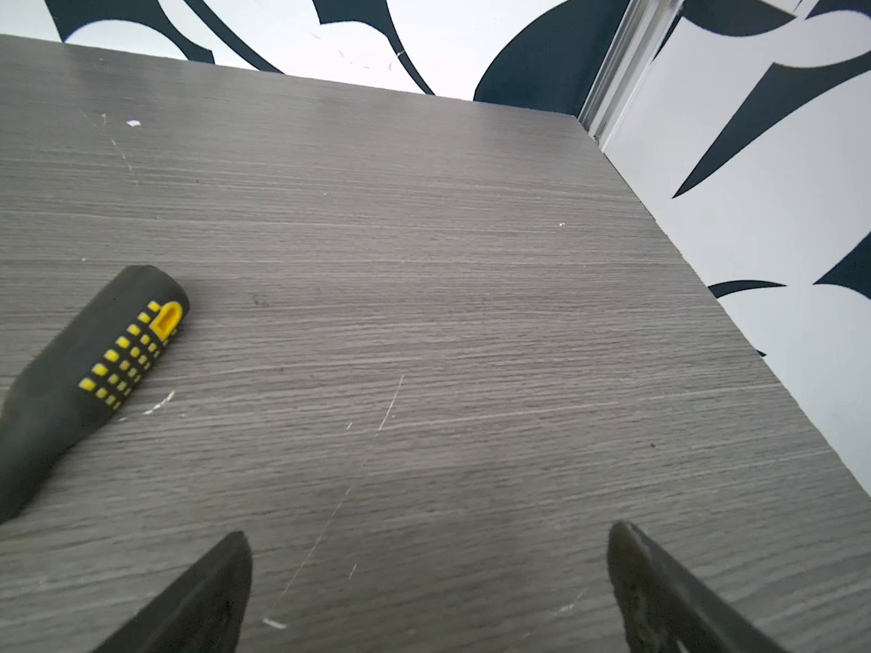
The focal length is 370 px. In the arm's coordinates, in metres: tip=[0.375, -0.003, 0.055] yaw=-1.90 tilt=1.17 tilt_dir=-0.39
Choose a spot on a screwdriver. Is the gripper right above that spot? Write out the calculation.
Screwdriver: pixel (72, 386)
Going straight down, the gripper lands at: (417, 567)
Offset right in the picture ≈ -0.121 m
Offset up in the picture ≈ 0.044 m
Picture right, in the arm's axes = (cos(yaw), sin(yaw)) = (cos(-1.90), sin(-1.90)) = (-0.323, -0.946)
Picture up, in the arm's axes = (-sin(yaw), cos(yaw)) = (0.946, -0.323)
Move = offset right × picture right + offset up × picture up = -0.121 × (-0.323, -0.946) + 0.044 × (0.946, -0.323) = (0.081, 0.100) m
New position = tip + move = (0.375, -0.003) + (0.081, 0.100) = (0.456, 0.097) m
Distance to move = √(0.081² + 0.100²) = 0.129 m
Lined up (within 0.02 m)? 0.129 ≥ 0.02, so no
